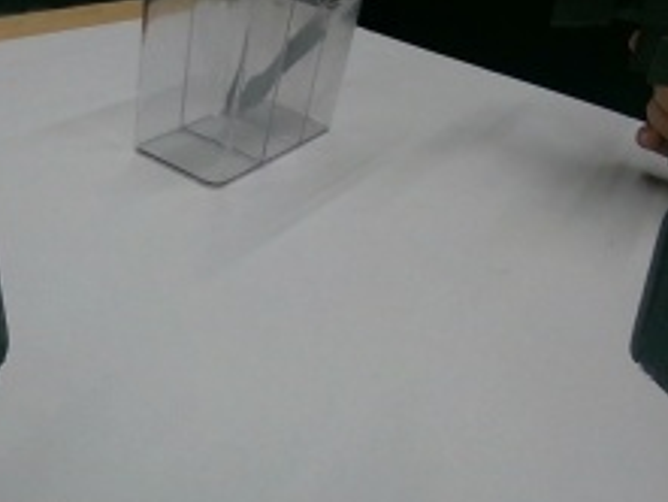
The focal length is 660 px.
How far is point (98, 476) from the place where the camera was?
186 mm

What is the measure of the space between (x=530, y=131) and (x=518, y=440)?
1.071 ft

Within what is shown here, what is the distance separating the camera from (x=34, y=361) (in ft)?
0.705

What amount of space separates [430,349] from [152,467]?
0.125 meters

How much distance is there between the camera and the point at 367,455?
0.218m

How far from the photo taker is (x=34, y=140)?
339 mm

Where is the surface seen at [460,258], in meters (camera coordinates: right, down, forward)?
(0.062, 0.004, 0.335)

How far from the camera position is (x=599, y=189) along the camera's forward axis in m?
0.449

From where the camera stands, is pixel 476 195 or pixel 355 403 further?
pixel 476 195

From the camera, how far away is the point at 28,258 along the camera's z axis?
258mm

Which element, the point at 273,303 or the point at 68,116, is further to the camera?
the point at 68,116

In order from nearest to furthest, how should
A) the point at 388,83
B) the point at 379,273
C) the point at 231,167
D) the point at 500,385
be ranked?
the point at 500,385
the point at 379,273
the point at 231,167
the point at 388,83

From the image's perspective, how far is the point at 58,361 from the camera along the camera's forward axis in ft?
0.714

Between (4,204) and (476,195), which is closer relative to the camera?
(4,204)

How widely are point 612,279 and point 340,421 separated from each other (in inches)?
7.65

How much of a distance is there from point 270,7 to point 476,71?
14.23 inches

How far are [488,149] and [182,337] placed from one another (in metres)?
0.292

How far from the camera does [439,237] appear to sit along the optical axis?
348mm

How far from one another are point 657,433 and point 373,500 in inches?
4.90

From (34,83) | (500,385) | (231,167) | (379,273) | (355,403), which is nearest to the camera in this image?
(355,403)

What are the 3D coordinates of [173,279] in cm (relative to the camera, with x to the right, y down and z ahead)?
(-6.7, 1.2, 26.9)

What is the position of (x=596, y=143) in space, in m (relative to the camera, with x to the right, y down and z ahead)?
(0.200, -0.082, 0.524)

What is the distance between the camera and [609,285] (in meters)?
0.346
